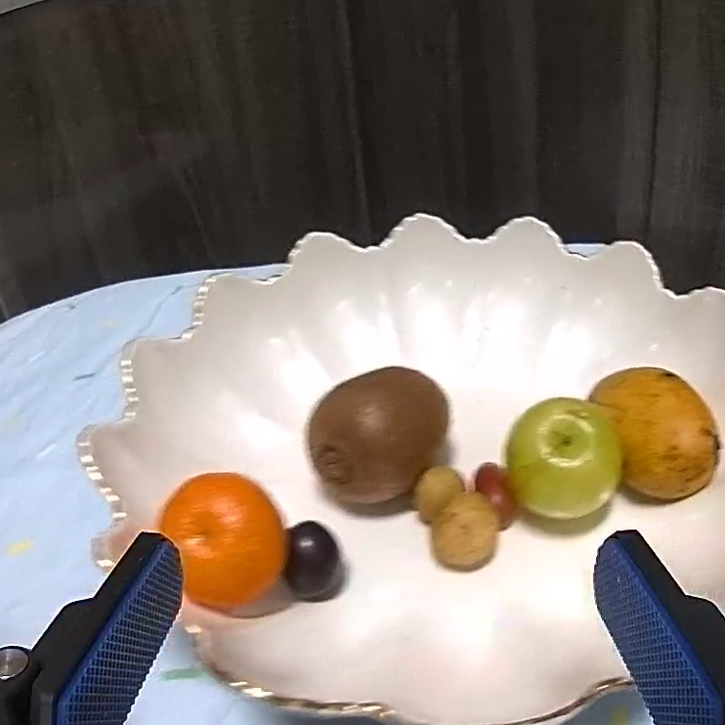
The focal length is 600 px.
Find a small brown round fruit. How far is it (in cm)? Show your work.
Position in the image: (467, 526)
Edges: (464, 492), (464, 570)
Apparent span = 570 - 492 = 78 px
True span ≈ 3.0 cm
Distance from the camera = focal length × true span / apparent span = 600 × 3.0 / 78 = 23.1 cm
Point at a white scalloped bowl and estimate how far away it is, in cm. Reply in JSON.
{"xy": [511, 319], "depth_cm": 33.3}
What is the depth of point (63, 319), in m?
0.436
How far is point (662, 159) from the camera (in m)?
0.401
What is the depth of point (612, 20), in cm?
37.1
